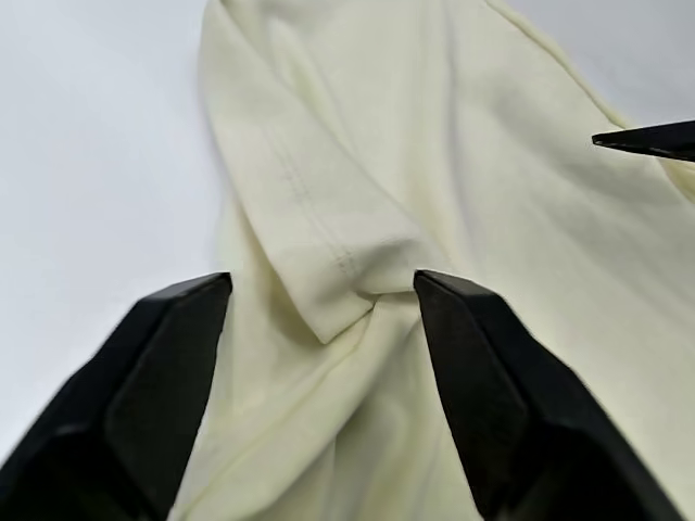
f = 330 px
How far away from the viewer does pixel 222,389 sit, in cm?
Maybe 9.7 cm.

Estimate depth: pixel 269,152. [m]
Pixel 269,152 sits about 0.111 m away.

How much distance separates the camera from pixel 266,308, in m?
Maybe 0.102 m.

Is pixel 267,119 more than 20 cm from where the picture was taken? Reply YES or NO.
NO.

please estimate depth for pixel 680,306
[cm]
The depth is 16.5 cm.

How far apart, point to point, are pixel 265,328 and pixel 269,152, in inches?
~2.3 in

